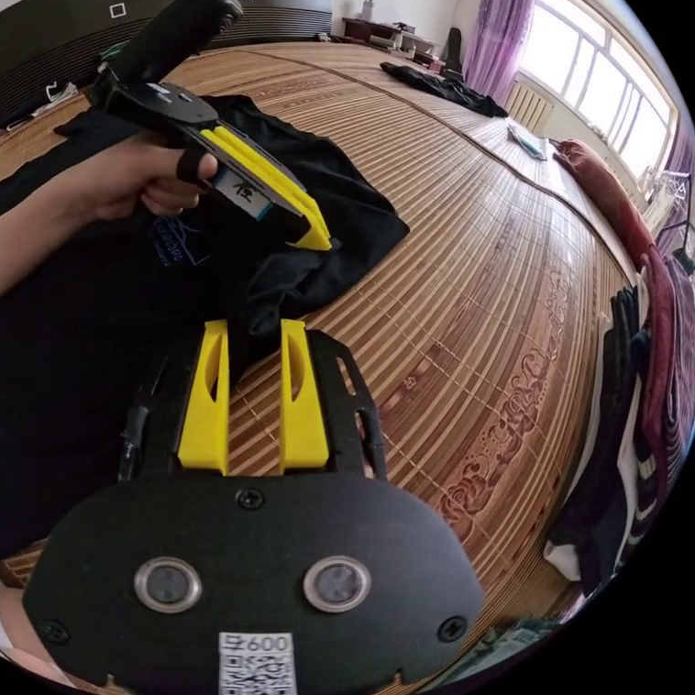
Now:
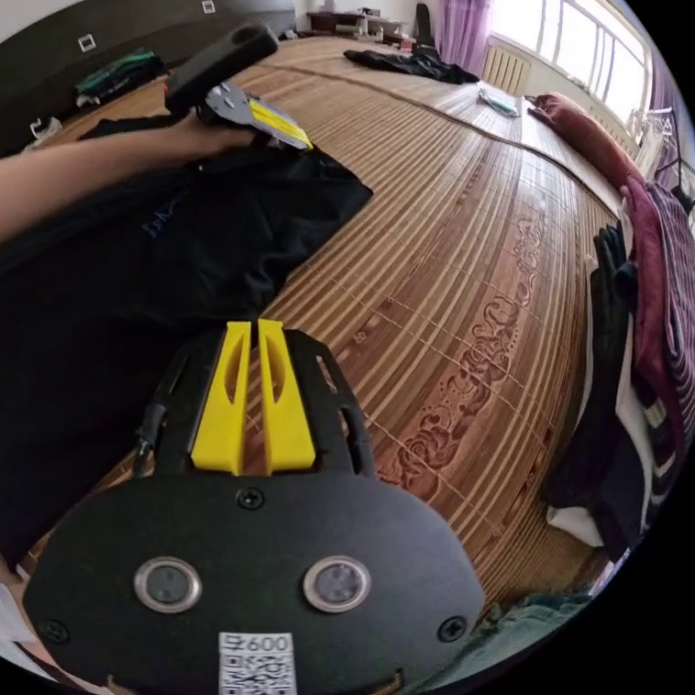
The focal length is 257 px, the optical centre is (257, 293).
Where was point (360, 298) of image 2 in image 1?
[411, 338]
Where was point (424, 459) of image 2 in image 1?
[463, 506]
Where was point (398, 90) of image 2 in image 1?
[437, 113]
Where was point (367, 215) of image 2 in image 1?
[415, 246]
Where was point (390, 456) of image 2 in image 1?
[433, 503]
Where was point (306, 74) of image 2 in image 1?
[347, 79]
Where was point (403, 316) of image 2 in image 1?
[450, 364]
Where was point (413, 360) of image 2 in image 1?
[458, 409]
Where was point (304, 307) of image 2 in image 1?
[358, 342]
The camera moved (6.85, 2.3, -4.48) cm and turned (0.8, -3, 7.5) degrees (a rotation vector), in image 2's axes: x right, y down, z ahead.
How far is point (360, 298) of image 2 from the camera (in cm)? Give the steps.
Match in image 1: (411, 338)
Lens distortion: too large to triangulate
Estimated depth ≈ 28.4 cm
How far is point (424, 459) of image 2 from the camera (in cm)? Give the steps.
Match in image 1: (463, 506)
Lens distortion: too large to triangulate
Estimated depth ≈ 17.0 cm
